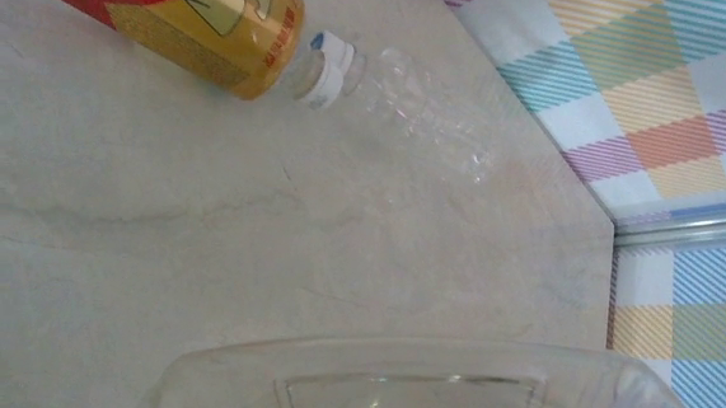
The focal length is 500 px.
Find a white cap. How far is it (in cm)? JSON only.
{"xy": [340, 52], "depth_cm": 31.7}
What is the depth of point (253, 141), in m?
0.31
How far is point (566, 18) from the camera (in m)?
0.48
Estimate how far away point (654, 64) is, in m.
0.51
